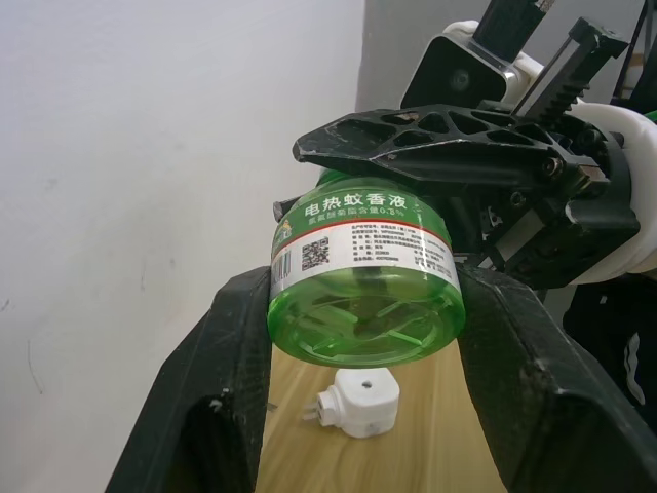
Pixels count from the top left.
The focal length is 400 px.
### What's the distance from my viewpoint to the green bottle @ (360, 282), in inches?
2.9 inches.

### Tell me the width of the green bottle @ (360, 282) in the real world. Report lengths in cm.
3.8 centimeters.

